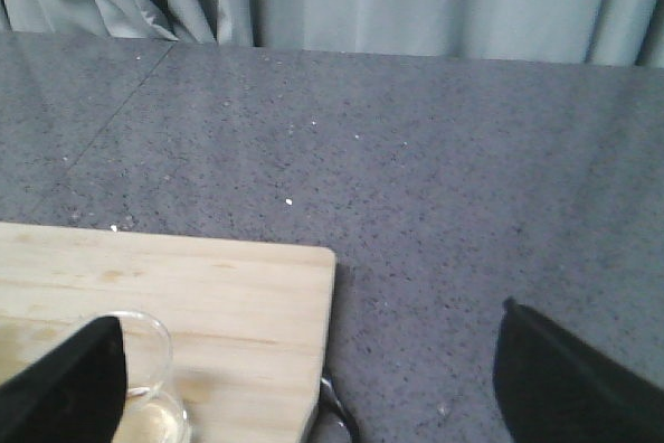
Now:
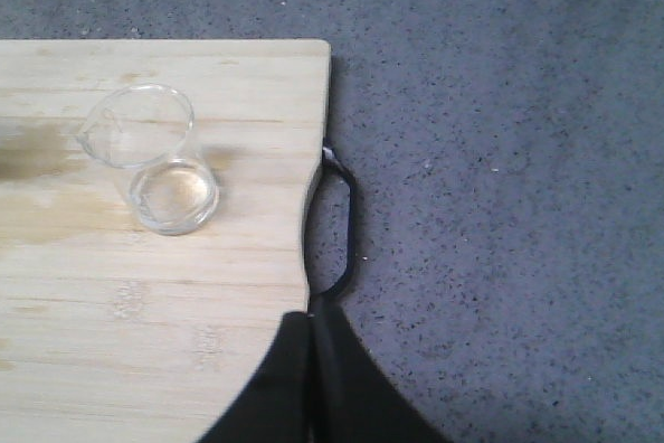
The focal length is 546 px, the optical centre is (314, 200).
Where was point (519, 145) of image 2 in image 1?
hidden
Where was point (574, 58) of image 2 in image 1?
[599, 290]
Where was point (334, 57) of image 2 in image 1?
[339, 265]
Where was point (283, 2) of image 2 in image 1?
[288, 201]
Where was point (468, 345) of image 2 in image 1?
out of view
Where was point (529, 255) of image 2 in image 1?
out of view
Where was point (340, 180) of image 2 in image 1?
[339, 422]
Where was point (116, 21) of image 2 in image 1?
[112, 207]
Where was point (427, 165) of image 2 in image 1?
[443, 409]
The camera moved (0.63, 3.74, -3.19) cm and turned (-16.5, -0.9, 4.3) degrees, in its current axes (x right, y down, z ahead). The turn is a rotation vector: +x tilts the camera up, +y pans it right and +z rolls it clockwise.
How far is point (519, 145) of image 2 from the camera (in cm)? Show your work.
In image 1: hidden, so can't triangulate
Depth ≈ 31.8 cm
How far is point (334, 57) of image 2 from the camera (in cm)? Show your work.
In image 1: (339, 265)
Lens distortion: small
Corrected for the turn = (339, 265) rotated by (16.5, 0.9, -4.3) degrees = (347, 104)
Disparity in y = 104 − 57 = 47 px
Pixels from centre = 104 − 200 = -96 px
Depth = (focal length × move down − pixels from centre × move ahead) / disparity = (546 × 3.74 − (-96) × (-3.19)) / 47 = (2042.04 − 306.24) / 47 = 1735.8 / 47 = 36.9 cm
